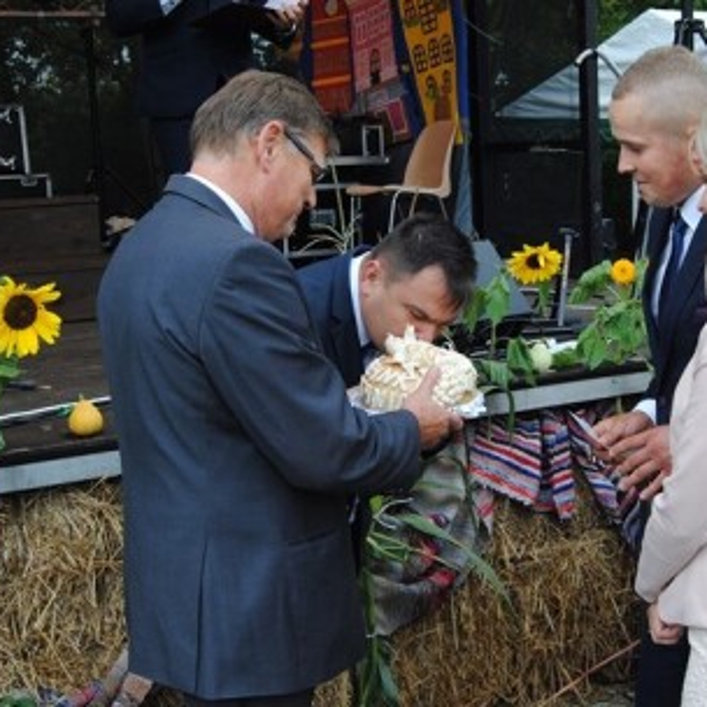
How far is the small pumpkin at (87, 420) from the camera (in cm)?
297.9
